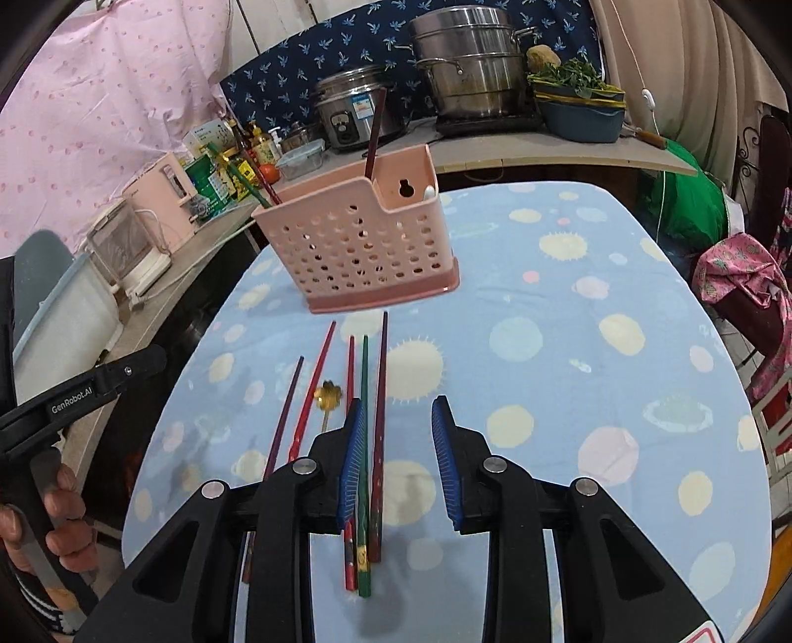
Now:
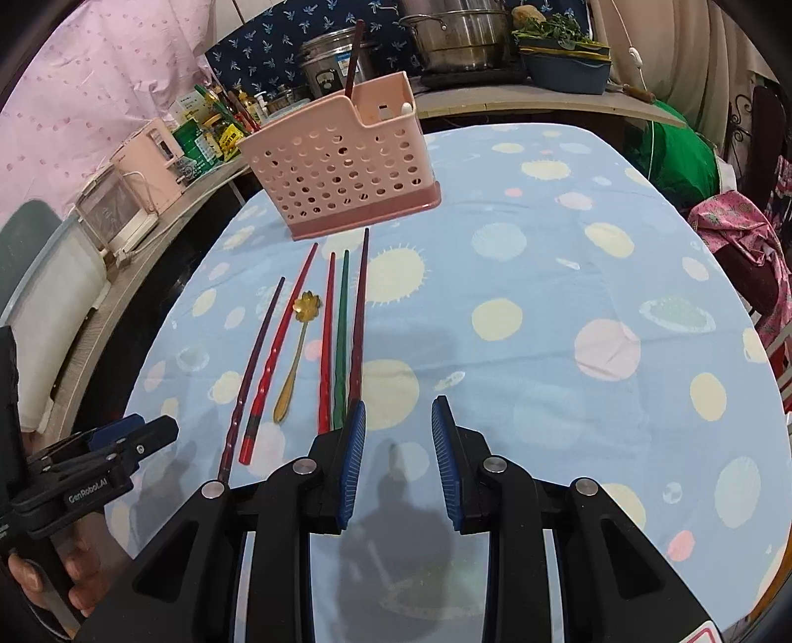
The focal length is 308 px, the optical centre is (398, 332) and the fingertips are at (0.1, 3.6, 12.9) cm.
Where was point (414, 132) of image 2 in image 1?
[436, 218]
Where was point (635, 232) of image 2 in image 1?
[647, 323]
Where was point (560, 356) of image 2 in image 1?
[564, 465]
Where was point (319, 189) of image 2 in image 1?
[338, 269]
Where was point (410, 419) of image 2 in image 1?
[426, 517]
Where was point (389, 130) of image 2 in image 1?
[411, 216]
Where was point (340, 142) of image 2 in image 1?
[360, 225]
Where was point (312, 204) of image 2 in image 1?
[331, 282]
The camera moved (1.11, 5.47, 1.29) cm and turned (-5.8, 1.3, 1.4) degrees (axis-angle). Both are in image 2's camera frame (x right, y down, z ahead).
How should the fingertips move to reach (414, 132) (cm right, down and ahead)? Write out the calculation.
Match in image 1: (436, 218)
Lens distortion: too large to triangulate
Depth ≈ 24.2 cm
Right of the camera ≈ 1.5 cm
Down from the camera ≈ -18.6 cm
Offset = (right, down, depth) − fingertips = (1.5, -18.6, 24.2) − (0.1, 3.6, 12.9) = (1.4, -22.2, 11.3) cm
Would the fingertips close on that exact spot? no
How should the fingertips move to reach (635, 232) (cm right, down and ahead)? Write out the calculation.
Match in image 1: (647, 323)
Lens distortion: too large to triangulate
Depth ≈ 20.7 cm
Right of the camera ≈ 21.7 cm
Down from the camera ≈ -9.1 cm
Offset = (right, down, depth) − fingertips = (21.7, -9.1, 20.7) − (0.1, 3.6, 12.9) = (21.6, -12.7, 7.8) cm
Would the fingertips close on that exact spot? no
